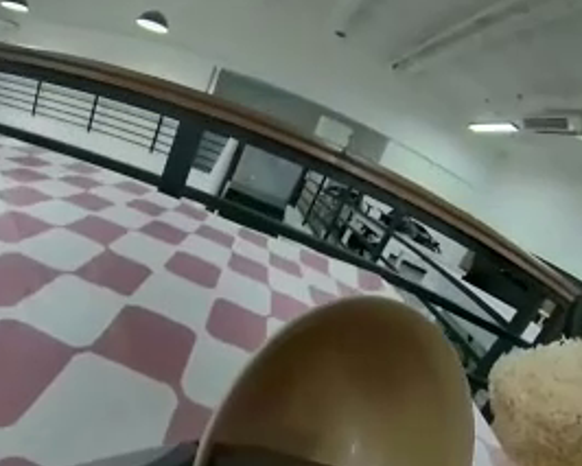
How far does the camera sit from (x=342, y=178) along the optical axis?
0.83 m

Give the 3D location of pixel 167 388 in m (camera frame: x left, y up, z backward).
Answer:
(0.082, -0.109, -0.202)

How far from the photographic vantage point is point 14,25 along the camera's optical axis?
446.6 cm

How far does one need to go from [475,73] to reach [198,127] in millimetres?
5891

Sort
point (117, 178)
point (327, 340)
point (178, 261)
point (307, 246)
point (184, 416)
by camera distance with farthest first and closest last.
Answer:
point (307, 246), point (117, 178), point (178, 261), point (184, 416), point (327, 340)

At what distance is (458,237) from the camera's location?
889 millimetres

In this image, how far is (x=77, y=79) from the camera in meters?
0.69

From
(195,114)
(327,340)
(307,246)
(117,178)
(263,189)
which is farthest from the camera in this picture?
(263,189)

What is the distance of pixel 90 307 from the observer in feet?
0.78

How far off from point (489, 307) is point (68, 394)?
152.2 cm

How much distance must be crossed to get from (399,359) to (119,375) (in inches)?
6.87

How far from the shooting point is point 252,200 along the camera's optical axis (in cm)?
618.5

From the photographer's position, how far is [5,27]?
14.380ft

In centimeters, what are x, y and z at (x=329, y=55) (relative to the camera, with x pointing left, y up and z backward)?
(-76.9, 308.4, -571.9)

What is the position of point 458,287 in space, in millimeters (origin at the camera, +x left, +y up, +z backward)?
(-807, -241, -1577)

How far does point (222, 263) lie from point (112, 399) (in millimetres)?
306

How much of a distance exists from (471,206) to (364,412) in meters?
7.92

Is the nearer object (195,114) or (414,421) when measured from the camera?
(414,421)

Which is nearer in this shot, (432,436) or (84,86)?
(432,436)

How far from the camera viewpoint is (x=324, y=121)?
20.510 ft

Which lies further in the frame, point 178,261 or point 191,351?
point 178,261

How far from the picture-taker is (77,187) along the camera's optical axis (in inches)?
19.57

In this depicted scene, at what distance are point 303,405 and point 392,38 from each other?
6139 millimetres
